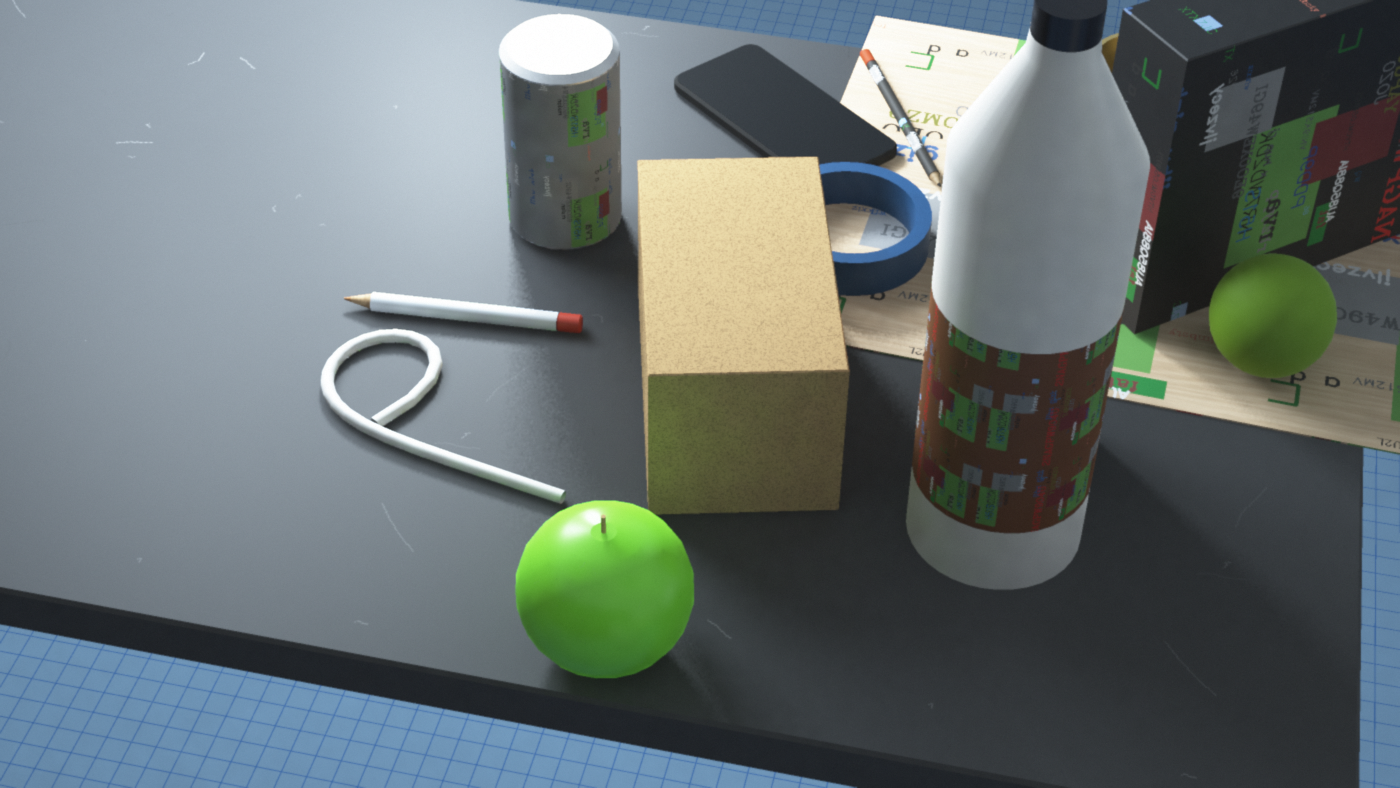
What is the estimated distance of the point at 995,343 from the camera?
0.990 m

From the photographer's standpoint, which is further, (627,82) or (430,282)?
(627,82)

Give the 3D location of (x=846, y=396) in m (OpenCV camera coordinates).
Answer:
(0.071, 0.001, 1.076)

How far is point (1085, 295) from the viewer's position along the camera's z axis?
970 mm

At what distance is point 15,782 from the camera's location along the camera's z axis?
7.114 ft

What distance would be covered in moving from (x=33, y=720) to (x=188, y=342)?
44.63 inches

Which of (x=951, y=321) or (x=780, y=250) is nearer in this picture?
(x=951, y=321)

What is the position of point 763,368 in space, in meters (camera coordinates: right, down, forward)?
(0.030, -0.012, 1.065)

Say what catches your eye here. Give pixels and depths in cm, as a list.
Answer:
- bottle (1026, 307): 97.1 cm
- box (739, 337): 108.1 cm

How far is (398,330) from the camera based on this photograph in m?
1.219

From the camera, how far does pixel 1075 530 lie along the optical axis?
109.1cm

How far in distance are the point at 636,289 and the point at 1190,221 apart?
0.307 m

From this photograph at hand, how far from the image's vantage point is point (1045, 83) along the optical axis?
3.029 ft

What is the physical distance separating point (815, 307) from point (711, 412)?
0.248 ft

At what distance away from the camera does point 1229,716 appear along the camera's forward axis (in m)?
1.037

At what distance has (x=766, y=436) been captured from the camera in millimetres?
1092

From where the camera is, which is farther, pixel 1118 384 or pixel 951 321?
pixel 1118 384

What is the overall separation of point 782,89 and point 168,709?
1150 millimetres
